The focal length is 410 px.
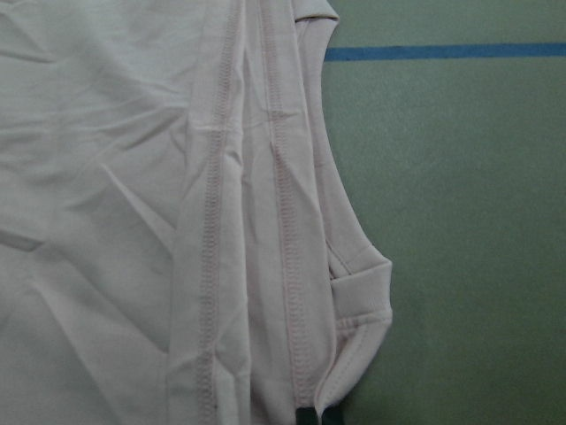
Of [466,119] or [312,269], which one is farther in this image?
[466,119]

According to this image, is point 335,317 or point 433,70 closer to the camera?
point 335,317

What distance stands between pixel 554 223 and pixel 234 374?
0.512 feet

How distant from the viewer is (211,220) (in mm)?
185

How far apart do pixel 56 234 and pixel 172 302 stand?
0.219 feet

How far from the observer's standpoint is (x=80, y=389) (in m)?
0.162

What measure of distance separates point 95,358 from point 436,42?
236 mm

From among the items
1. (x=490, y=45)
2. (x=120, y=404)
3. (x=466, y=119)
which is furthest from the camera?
(x=490, y=45)

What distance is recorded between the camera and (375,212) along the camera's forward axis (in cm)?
19.1

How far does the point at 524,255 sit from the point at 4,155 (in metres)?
0.255

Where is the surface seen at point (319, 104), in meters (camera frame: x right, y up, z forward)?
(0.019, 0.057, 0.216)

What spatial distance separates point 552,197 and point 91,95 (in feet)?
0.789

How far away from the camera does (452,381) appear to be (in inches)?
6.30

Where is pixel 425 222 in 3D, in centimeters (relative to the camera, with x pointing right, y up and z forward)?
(6.5, -0.5, 18.8)

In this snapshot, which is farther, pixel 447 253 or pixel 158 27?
pixel 158 27

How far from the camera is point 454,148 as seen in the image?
20.4cm

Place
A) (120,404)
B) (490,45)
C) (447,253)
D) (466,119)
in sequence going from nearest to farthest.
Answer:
1. (120,404)
2. (447,253)
3. (466,119)
4. (490,45)

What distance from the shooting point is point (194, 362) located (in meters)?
0.160

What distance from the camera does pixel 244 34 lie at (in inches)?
9.34

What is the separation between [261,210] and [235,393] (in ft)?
0.256

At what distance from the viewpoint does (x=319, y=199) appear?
0.191m

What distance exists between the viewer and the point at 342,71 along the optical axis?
22.6 centimetres

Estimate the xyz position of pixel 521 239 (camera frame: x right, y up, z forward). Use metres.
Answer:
(0.107, -0.013, 0.184)
